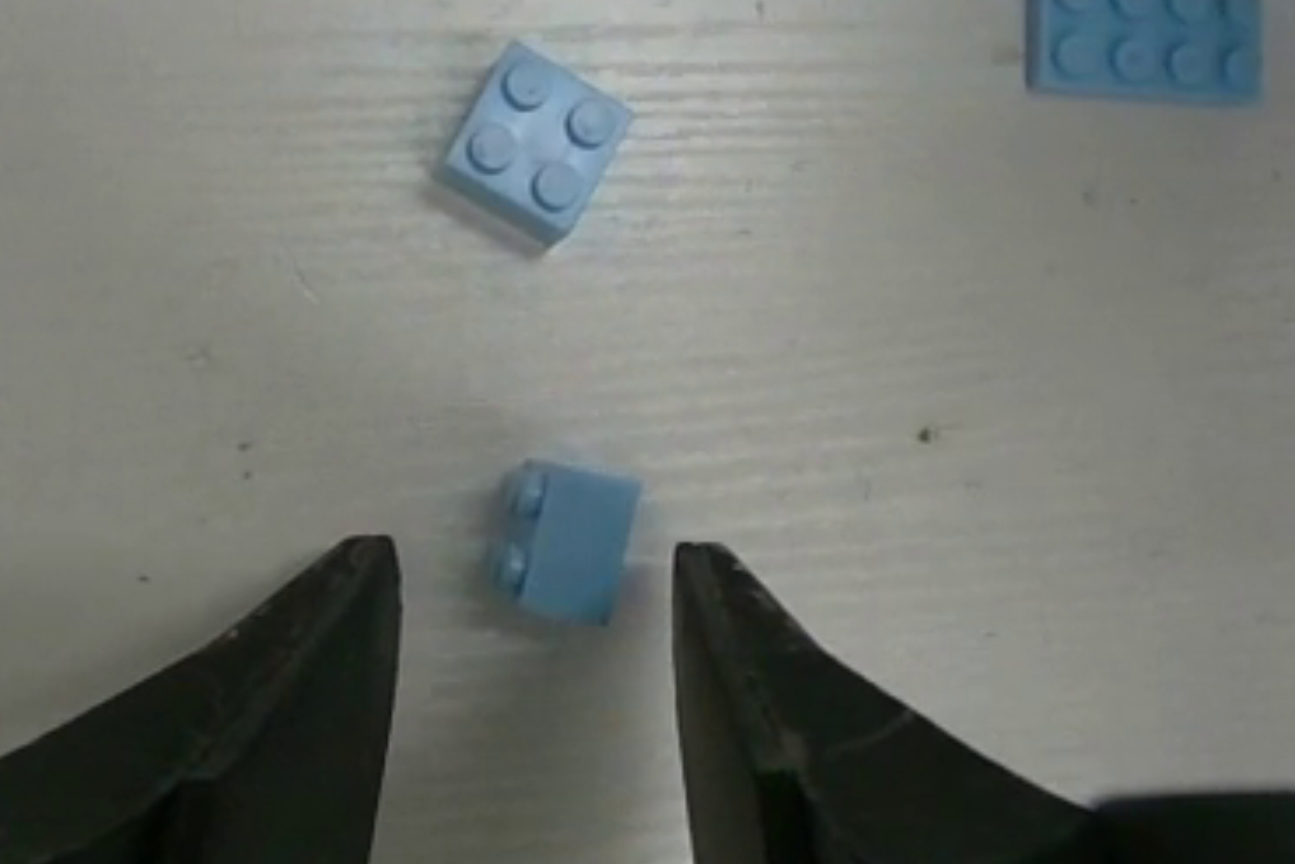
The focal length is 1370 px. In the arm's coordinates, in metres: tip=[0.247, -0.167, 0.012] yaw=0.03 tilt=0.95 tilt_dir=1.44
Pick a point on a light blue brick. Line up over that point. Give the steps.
Light blue brick: pixel (540, 138)
Spot straight below the gripper: (552, 570)
Error right in the image ≈ -0.002 m
Error up in the image ≈ 0.047 m
Image right, in the arm's axes = (cos(yaw), sin(yaw)) = (cos(0.03), sin(0.03)) = (1.000, 0.030)
Image up, in the arm's axes = (-sin(yaw), cos(yaw)) = (-0.030, 1.000)
Move = error right × image right + error up × image up = -0.002 × (1.000, 0.030) + 0.047 × (-0.030, 1.000) = (-0.003, 0.047) m
Goal = tip + move = (0.247, -0.167) + (-0.003, 0.047) = (0.244, -0.120) m
Distance to move = √((-0.003)² + 0.047²) = 0.047 m
Lined up already (within 0.02 m)? 0.047 ≥ 0.02, so no
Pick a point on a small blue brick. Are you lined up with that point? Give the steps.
Small blue brick: pixel (1170, 36)
Spot straight below the gripper: (552, 570)
Error right in the image ≈ 0.080 m
Error up in the image ≈ 0.066 m
Image right, in the arm's axes = (cos(yaw), sin(yaw)) = (cos(0.03), sin(0.03)) = (1.000, 0.030)
Image up, in the arm's axes = (-sin(yaw), cos(yaw)) = (-0.030, 1.000)
Move = error right × image right + error up × image up = 0.080 × (1.000, 0.030) + 0.066 × (-0.030, 1.000) = (0.078, 0.068) m
Goal = tip + move = (0.247, -0.167) + (0.078, 0.068) = (0.325, -0.099) m
Distance to move = √(0.078² + 0.068²) = 0.103 m
Lined up (within 0.02 m)? 0.103 ≥ 0.02, so no
